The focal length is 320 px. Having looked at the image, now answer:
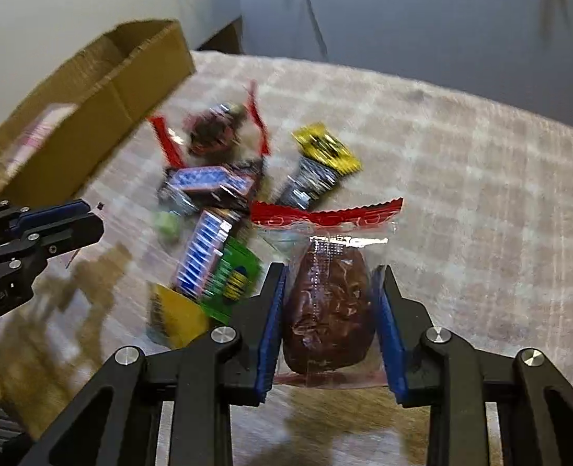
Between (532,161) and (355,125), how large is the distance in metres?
0.142

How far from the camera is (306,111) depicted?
24.9 cm

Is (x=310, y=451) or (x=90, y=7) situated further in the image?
(x=90, y=7)

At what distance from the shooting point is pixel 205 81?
0.301m

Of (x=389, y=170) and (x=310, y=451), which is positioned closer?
(x=310, y=451)

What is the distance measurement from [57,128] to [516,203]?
35.0 cm

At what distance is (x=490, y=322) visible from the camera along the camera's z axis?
0.144 metres

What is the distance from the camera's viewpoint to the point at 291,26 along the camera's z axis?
65.7 cm

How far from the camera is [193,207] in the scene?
0.204 meters

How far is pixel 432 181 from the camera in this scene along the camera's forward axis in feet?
0.639

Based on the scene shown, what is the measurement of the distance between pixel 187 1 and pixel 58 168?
525 mm

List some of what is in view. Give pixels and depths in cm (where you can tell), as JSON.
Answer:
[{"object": "checked counter", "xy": [507, 186], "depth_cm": 18.0}, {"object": "clear-wrapped brown cake", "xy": [327, 312]}]

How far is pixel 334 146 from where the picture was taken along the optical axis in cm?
21.6

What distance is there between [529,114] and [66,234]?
35.3 centimetres

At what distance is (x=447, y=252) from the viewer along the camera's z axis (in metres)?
0.170

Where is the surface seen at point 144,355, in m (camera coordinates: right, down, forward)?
(-0.039, 0.033, 0.077)

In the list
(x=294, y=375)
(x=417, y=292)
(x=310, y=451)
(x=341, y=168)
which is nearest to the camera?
(x=294, y=375)

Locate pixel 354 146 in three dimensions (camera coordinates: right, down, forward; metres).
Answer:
(0.048, -0.062, 0.222)
